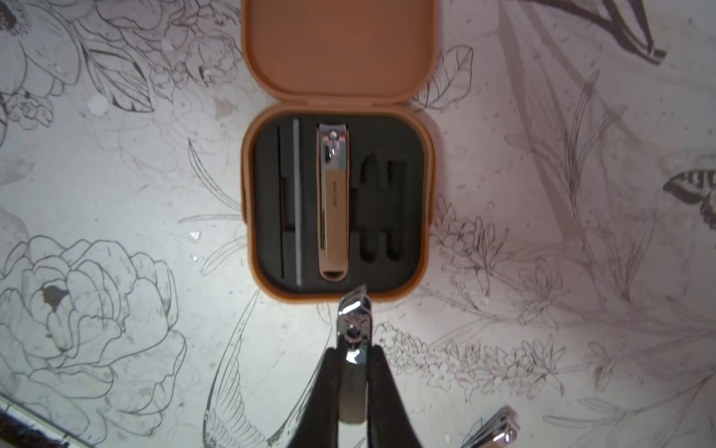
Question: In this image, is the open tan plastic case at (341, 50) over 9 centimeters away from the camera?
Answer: yes

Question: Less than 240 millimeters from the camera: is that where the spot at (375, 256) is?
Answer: yes

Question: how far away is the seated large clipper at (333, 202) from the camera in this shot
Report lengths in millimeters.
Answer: 144 millimeters

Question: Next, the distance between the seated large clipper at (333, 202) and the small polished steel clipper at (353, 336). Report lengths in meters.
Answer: 0.075 meters

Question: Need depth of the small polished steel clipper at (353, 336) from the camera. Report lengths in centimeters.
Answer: 8.6 centimeters

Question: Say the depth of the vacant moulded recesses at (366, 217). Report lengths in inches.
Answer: 6.0 inches

